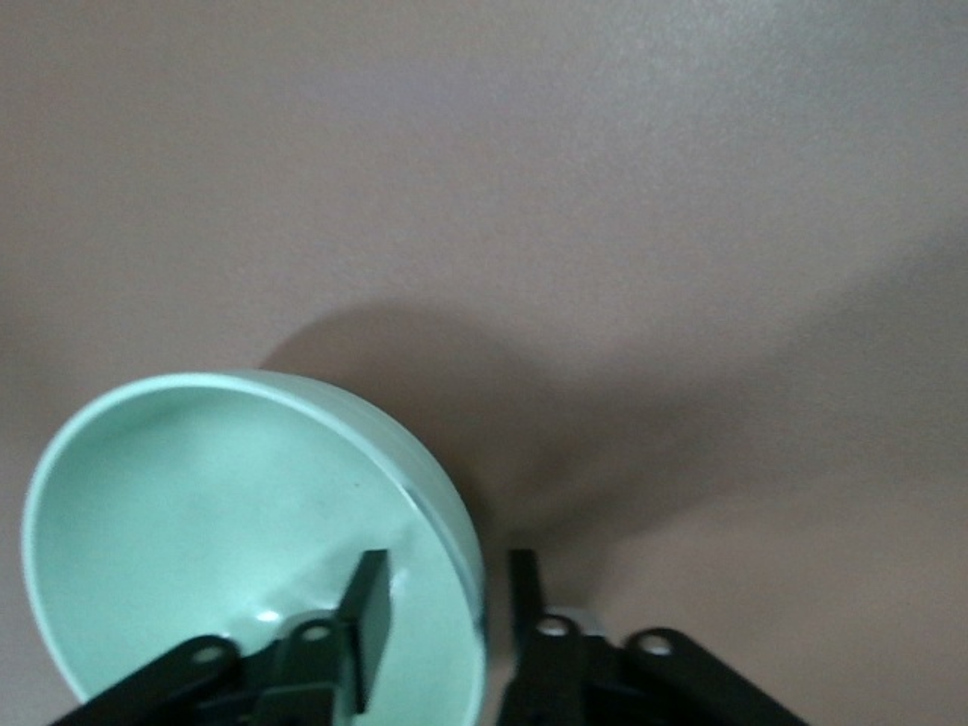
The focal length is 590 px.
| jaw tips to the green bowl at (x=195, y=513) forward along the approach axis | 1.7 cm |
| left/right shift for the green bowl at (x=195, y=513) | left by 7.9 cm |
